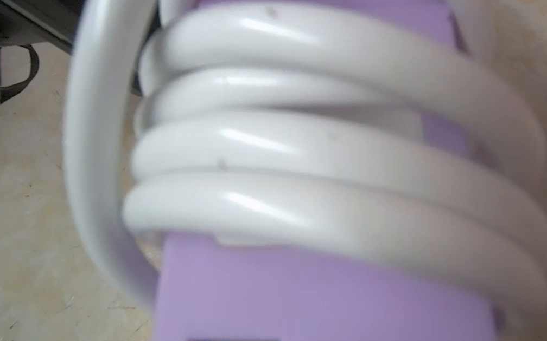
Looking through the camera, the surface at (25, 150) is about 33.5 centimetres away.
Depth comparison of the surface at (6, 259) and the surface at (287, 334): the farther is the surface at (6, 259).
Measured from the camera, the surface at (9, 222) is 30.6 centimetres away.
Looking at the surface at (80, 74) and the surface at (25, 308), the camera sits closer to the surface at (80, 74).
